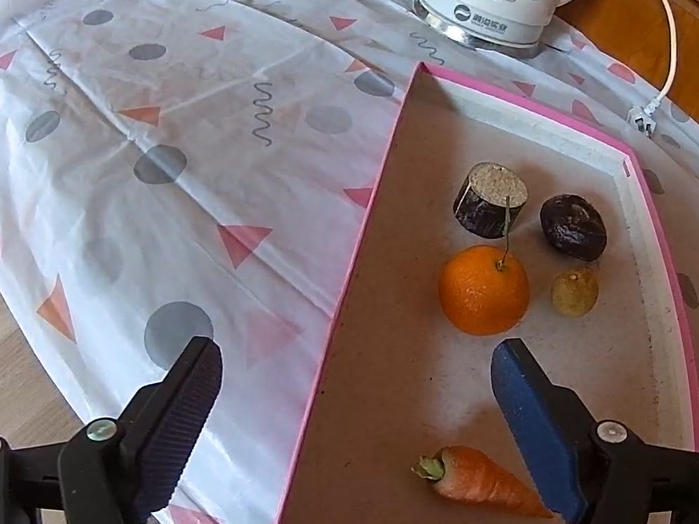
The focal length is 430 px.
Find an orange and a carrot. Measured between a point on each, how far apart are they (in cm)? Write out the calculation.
Orange: pixel (484, 289), depth ≈ 17.0 cm
Carrot: pixel (461, 472), depth ≈ 12.8 cm
Offset in the image plane ≈ 6.2 cm
Depth offset = 17.0 − 12.8 = 4.2 cm
Straight-line distance = √(offset in the image plane² + depth offset²) = √(6.2² + 4.2²) = 7.5 cm
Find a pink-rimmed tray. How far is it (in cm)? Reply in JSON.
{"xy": [402, 387], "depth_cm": 16.6}
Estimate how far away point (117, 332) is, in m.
0.16
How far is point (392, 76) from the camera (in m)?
0.33
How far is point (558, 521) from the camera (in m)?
0.14
